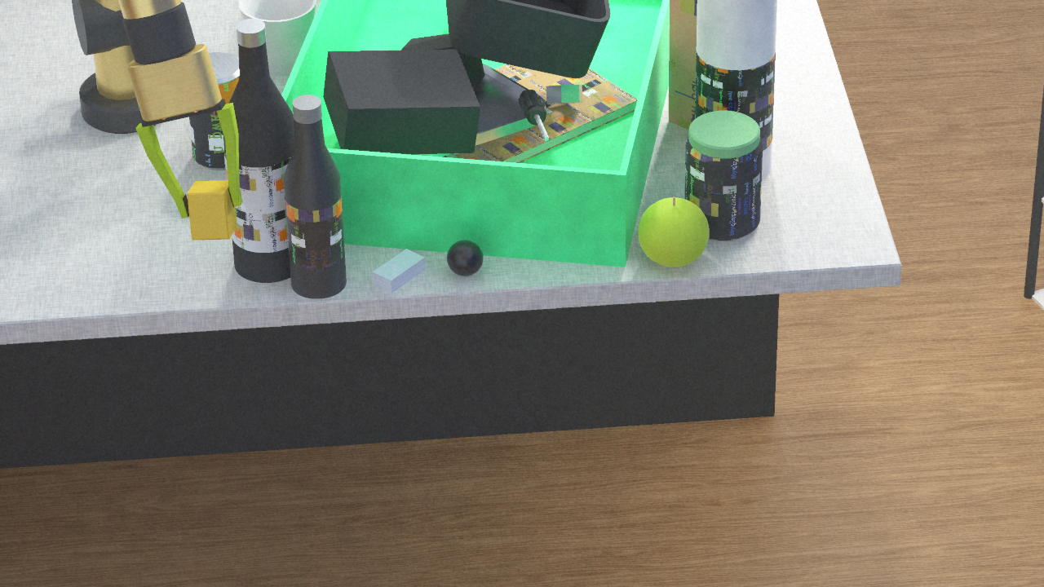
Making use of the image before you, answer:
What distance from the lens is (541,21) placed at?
3.525 meters

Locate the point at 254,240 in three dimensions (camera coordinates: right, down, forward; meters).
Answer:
(-0.288, -0.057, 3.383)

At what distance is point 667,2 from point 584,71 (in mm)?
143

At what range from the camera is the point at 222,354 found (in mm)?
4413

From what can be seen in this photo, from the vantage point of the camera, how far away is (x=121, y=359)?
4.403m

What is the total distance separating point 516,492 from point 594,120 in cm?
93.4

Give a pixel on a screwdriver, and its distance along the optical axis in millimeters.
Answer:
(533, 110), 3504 millimeters

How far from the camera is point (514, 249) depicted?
343.8 cm

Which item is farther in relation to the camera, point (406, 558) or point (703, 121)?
point (406, 558)

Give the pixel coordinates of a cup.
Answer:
(281, 28)

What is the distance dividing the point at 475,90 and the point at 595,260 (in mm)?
325

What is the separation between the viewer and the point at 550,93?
363.4 cm

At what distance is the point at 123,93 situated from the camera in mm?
3649

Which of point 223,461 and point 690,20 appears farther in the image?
point 223,461

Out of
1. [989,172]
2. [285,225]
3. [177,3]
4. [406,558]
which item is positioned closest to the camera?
[177,3]

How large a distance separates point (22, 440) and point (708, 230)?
1.426m

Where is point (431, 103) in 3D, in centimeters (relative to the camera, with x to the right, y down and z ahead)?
(-10.0, -20.7, 344.9)

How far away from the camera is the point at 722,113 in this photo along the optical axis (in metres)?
3.445

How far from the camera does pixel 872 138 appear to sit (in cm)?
515.6
